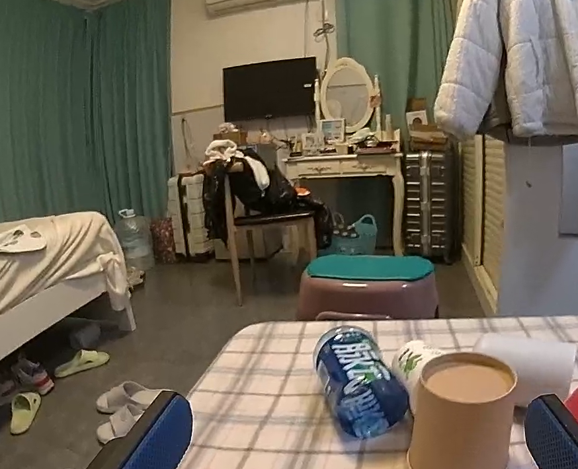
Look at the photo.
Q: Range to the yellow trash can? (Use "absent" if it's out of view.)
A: absent
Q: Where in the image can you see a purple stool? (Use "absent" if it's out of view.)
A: <370, 285>
